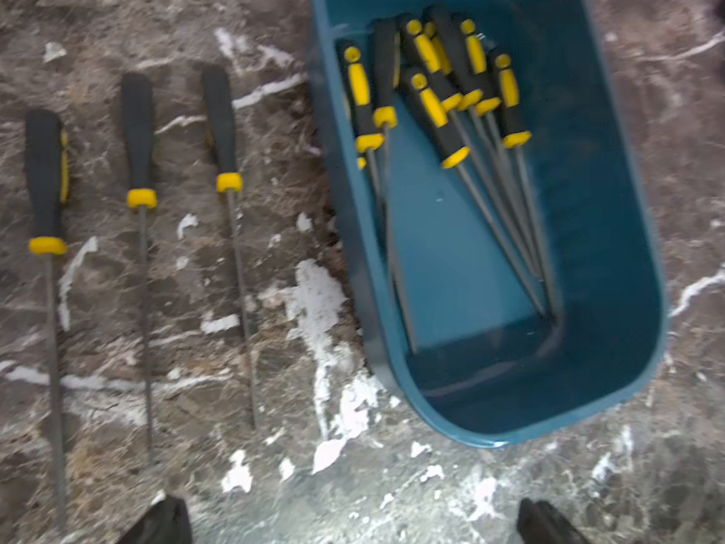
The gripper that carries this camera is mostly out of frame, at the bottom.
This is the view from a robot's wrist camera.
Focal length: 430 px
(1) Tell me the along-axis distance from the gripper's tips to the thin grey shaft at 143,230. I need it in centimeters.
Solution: 13.0 centimeters
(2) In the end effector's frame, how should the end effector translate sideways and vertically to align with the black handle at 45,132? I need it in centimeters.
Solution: 13.6 centimeters left, 5.7 centimeters up
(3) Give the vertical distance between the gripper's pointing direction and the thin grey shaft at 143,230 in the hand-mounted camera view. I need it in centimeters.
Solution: 1.6 centimeters up
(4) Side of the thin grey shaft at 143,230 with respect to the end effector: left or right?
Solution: left
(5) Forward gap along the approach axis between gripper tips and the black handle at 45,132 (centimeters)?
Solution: 13.5 centimeters
